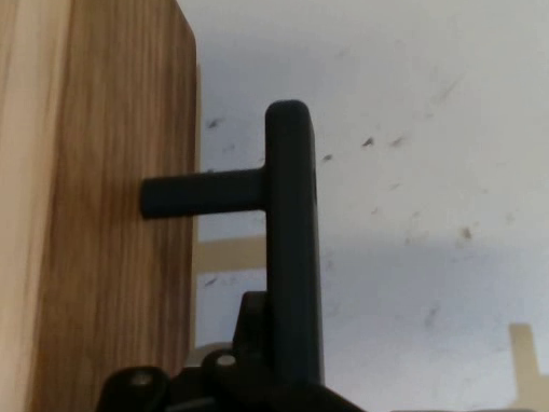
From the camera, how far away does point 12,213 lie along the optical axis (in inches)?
5.80

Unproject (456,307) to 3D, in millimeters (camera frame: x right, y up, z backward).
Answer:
(68, -38, -242)

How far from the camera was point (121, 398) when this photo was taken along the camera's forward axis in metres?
0.12

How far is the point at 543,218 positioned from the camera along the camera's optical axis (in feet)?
0.81

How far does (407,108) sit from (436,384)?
0.11m

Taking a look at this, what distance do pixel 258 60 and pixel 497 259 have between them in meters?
0.14

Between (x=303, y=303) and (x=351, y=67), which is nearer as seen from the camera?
(x=303, y=303)

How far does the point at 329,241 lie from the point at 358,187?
2.6 cm

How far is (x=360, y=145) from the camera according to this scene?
10.80 inches

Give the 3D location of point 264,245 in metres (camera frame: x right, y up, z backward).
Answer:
(-0.004, -0.016, -0.267)

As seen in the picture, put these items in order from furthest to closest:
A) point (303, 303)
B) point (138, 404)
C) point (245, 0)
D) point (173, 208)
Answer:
1. point (245, 0)
2. point (173, 208)
3. point (303, 303)
4. point (138, 404)

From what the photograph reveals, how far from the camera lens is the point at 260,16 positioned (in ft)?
1.02

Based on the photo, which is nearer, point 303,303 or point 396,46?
point 303,303

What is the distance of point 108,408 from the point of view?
11.5 centimetres

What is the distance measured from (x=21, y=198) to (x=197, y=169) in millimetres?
142

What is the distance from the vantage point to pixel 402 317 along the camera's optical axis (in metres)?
0.24

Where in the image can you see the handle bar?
[291, 237]

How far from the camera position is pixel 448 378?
0.23 meters
